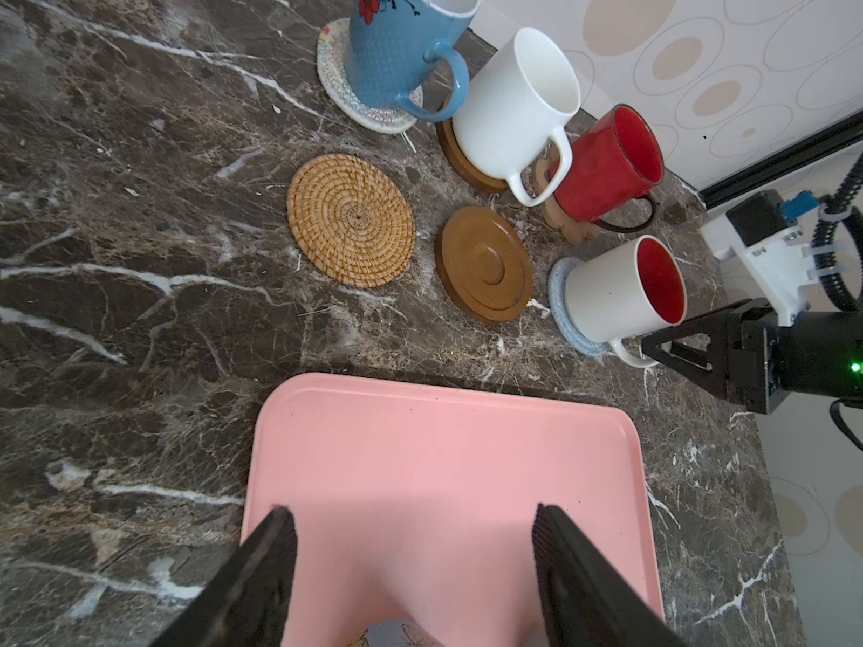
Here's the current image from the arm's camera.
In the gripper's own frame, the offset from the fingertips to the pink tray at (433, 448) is 1.8 centimeters to the right, 11.5 centimeters down and 14.6 centimeters forward.
